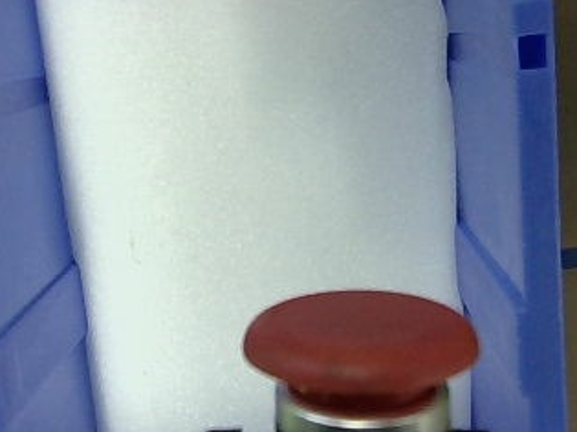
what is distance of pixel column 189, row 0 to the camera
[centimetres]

35

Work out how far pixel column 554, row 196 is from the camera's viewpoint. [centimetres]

26

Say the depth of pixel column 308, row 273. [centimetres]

38

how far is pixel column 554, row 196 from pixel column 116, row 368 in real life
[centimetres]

22

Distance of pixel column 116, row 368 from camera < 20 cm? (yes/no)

no

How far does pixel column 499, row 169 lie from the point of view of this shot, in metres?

0.29

